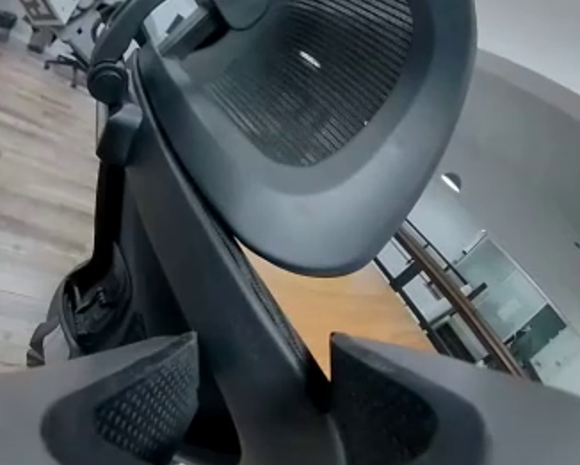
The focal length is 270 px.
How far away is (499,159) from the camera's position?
405.1 centimetres

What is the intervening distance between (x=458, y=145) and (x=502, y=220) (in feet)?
6.066

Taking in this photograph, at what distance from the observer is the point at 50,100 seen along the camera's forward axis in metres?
1.732

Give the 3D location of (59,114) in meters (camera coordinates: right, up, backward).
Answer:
(-2.006, 0.985, -1.719)

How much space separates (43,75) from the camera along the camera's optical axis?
1.873 meters

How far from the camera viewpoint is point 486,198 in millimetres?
4961

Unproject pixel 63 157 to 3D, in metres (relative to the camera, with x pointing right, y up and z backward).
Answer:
(-1.616, 0.500, -1.488)

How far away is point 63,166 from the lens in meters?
1.440

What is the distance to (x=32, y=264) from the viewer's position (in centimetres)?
92.2

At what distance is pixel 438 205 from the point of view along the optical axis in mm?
5794

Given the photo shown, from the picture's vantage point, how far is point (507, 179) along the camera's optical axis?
414.3cm

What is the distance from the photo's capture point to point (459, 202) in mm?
5642

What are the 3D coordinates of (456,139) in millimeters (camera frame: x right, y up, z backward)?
(3265, 1713, -4632)
